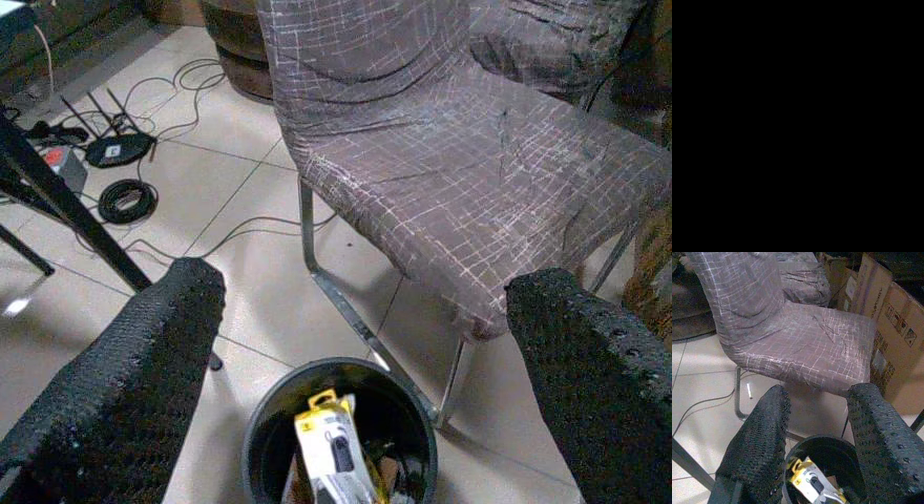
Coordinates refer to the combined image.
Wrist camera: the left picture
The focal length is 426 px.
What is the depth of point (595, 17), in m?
0.78
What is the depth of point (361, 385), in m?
0.64
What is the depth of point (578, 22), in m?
0.78
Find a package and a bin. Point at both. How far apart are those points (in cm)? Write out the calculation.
Package: pixel (329, 449), depth ≈ 63.2 cm
Bin: pixel (262, 433), depth ≈ 58.8 cm
Gap in the image plane ≈ 10.2 cm
Depth gap = 63.2 - 58.8 = 4.4 cm
Distance = sqrt(gap in the image plane^2 + depth gap^2) = sqrt(10.2^2 + 4.4^2) = 11.1 cm
